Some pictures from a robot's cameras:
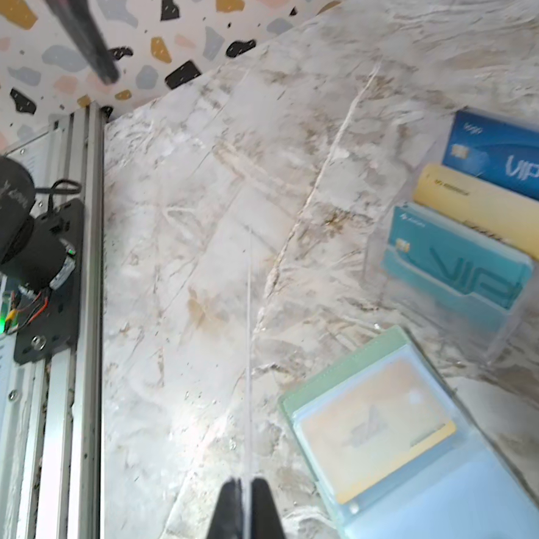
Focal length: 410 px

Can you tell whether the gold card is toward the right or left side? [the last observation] right
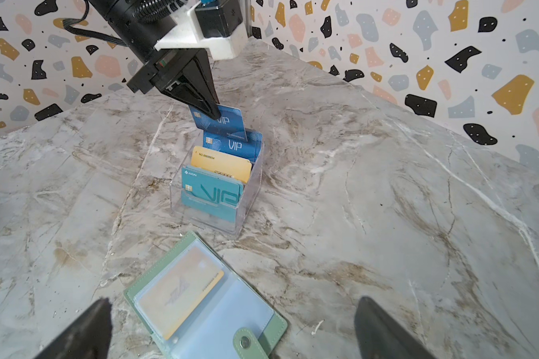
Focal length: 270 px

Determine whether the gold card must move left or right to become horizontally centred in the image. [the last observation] right
